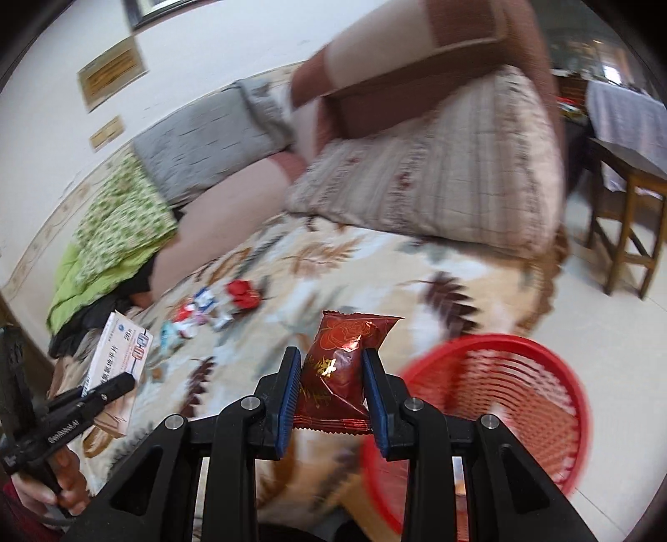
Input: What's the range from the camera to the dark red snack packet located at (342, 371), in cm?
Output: about 10.2 centimeters
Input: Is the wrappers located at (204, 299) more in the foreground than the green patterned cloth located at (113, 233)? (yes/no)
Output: yes
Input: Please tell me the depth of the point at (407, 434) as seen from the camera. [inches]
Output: about 2.7 inches
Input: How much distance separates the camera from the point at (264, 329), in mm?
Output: about 383 millimeters
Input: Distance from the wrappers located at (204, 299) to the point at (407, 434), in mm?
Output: about 496 millimeters
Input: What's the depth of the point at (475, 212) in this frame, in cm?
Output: about 29.6 centimeters
